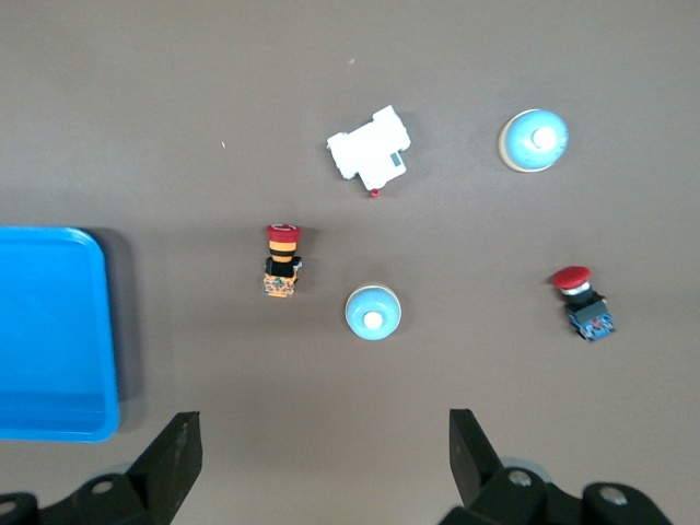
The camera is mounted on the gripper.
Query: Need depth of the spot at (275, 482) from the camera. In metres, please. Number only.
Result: 0.546
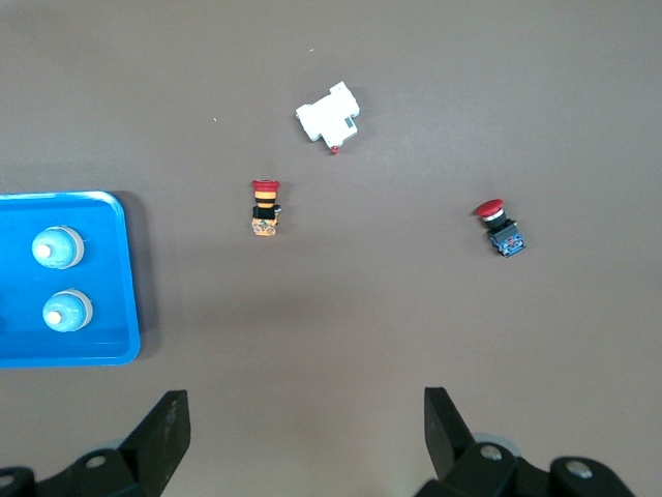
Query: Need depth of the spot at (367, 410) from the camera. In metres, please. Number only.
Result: 0.640
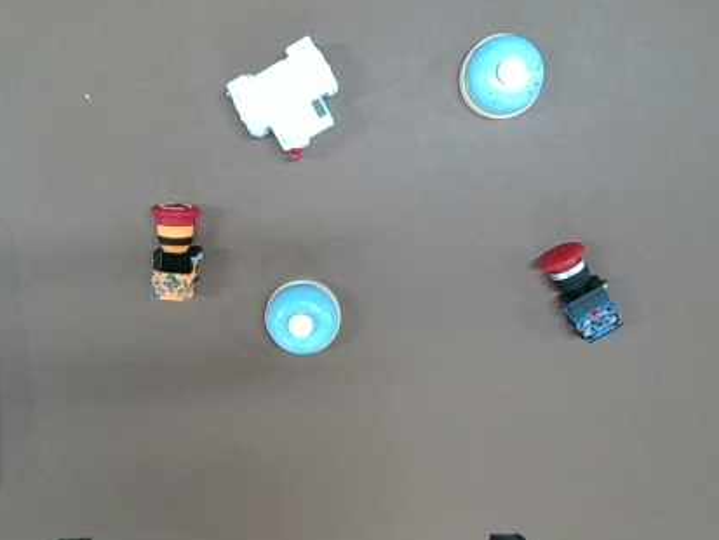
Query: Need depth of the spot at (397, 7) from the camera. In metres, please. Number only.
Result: 0.542
